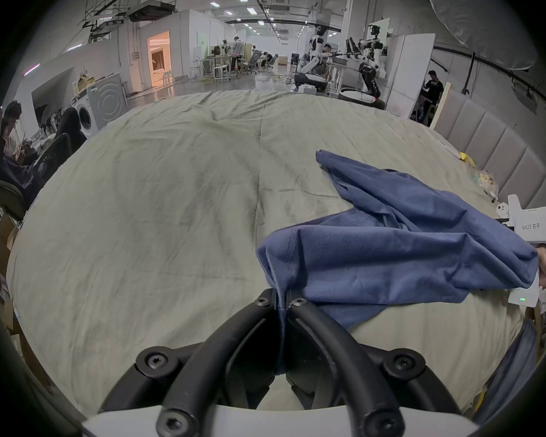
In camera coordinates, the spot at (260,259) has a depth of 6.5 inches.
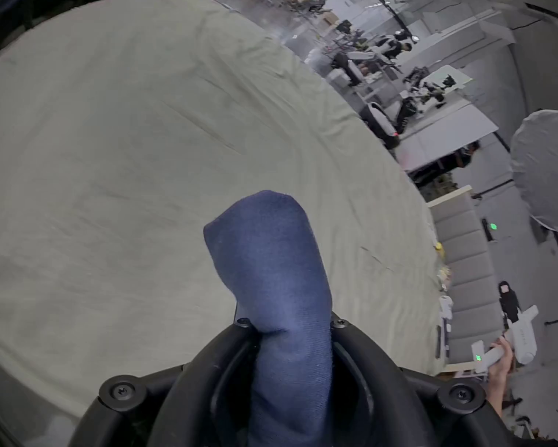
In camera coordinates, the spot at (354,180) has a depth of 22.8 inches.
